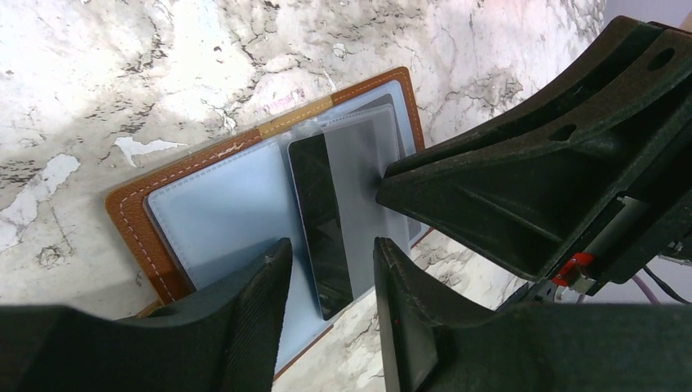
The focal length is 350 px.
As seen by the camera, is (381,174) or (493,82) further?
(493,82)

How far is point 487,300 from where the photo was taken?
32.4 cm

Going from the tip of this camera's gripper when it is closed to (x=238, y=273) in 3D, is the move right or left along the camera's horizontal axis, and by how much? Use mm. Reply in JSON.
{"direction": "left", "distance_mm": 25}

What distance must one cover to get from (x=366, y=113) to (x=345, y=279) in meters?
0.083

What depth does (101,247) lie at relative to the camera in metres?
0.109

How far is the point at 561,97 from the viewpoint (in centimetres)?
14.4

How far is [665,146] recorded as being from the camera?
0.377 ft

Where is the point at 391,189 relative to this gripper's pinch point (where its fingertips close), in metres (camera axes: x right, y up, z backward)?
(0.027, 0.023, -0.016)

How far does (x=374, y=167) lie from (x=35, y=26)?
133 mm

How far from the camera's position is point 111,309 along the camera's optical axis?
11.3 centimetres

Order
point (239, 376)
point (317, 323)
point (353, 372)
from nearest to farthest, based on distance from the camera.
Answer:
point (239, 376) < point (317, 323) < point (353, 372)

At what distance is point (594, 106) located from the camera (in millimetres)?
124

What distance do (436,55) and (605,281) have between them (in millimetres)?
156

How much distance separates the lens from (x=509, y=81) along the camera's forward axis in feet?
0.994

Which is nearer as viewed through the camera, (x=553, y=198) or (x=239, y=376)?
(x=239, y=376)

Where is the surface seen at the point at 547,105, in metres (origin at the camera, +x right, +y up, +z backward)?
(0.083, 0.040, -0.147)

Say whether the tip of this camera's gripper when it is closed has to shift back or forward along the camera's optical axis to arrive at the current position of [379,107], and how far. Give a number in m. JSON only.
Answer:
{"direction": "forward", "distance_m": 0.035}

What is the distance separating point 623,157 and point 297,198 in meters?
0.123

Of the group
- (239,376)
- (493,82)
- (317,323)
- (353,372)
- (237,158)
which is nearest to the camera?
(239,376)

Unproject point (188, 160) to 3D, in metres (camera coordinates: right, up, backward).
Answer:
(-0.056, 0.014, -0.122)

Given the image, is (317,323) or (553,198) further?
(317,323)

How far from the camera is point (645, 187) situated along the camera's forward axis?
12.4 cm

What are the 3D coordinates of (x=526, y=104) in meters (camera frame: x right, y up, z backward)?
(0.078, 0.043, -0.155)

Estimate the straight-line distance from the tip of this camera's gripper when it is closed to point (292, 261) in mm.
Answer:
18

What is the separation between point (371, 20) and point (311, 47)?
4.4 centimetres

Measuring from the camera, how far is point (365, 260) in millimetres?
184
